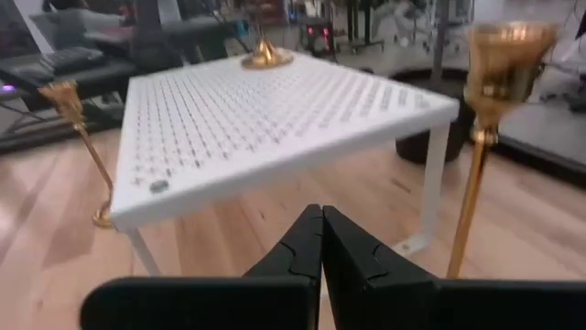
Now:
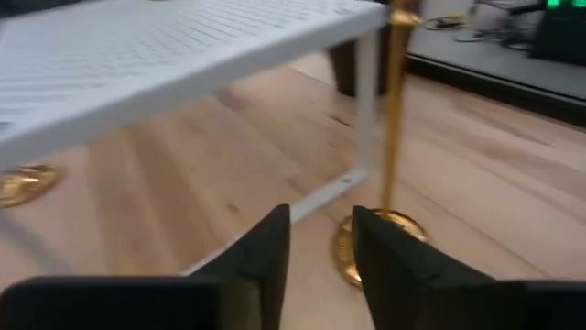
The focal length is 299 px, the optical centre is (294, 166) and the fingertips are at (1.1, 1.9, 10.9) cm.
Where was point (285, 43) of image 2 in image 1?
[371, 132]
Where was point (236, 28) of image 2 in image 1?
[328, 112]
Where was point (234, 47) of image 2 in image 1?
[330, 132]
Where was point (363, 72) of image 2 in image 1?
[433, 152]
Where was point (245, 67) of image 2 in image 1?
[338, 150]
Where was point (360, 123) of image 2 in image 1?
[424, 193]
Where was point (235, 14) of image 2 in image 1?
[325, 96]
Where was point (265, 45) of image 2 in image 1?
[356, 133]
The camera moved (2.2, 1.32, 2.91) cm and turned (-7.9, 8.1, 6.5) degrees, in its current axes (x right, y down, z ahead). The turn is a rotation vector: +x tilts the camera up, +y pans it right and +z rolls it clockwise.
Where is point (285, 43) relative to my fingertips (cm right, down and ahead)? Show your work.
Match in image 1: (371, 132)
Lens distortion: small
With the camera's turn undone = (371, 132) rotated by (7.9, -8.1, -6.5) degrees = (322, 85)
Shift in y = 85 - 43 = 42 px
Pixels from centre = 85 - 166 = -81 px
Depth = (focal length * move down - pixels from centre * move ahead) / shift = (299 * 1.32 - (-81) * 2.91) / 42 = (394.68 - (-235.71)) / 42 = 630.39 / 42 = 15.0 cm
Right of the camera = (x - centre x) * depth / focal length = (285 - 294) * 15.0 / 299 = -0.5 cm
Down from the camera = (y - centre y) * depth / focal length = (43 - 166) * 15.0 / 299 = -6.2 cm
From the fingertips = (right, down, depth) - fingertips = (-0.5, -6.2, 15.0) - (1.1, 1.9, 10.9) = (-1.6, -8.1, 4.1) cm
Is that point where the fingertips would close? no
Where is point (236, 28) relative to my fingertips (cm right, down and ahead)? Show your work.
Match in image 1: (328, 112)
Lens distortion: small
With the camera's turn undone = (328, 112) rotated by (7.9, -8.1, -6.5) degrees = (277, 67)
Shift in x = 277 - 236 = 41 px
Pixels from centre = 277 - 294 = -17 px
Depth = (focal length * move right - pixels from centre * move ahead) / shift = (299 * 2.2 - (-17) * 2.91) / 41 = (657.8 - (-49.47)) / 41 = 707.27 / 41 = 17.3 cm
Right of the camera = (x - centre x) * depth / focal length = (236 - 294) * 17.3 / 299 = -3.4 cm
Down from the camera = (y - centre y) * depth / focal length = (28 - 166) * 17.3 / 299 = -8.0 cm
From the fingertips = (right, down, depth) - fingertips = (-3.4, -8.0, 17.3) - (1.1, 1.9, 10.9) = (-4.5, -9.9, 6.4) cm
Is that point where the fingertips would close? no
